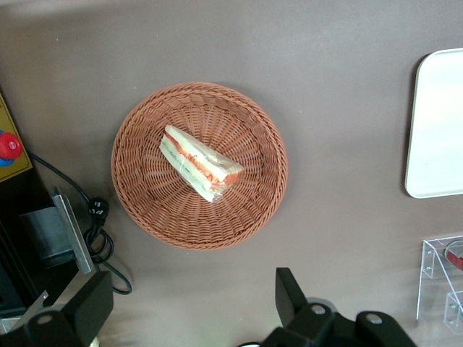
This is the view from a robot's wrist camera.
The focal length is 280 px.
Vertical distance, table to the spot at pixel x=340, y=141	0.0 cm
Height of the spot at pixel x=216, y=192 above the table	10.7 cm
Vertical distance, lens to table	50.1 cm
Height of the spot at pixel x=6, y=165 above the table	7.5 cm
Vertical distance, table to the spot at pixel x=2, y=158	7.3 cm
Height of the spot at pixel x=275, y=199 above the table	4.9 cm
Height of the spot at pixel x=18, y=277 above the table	14.7 cm
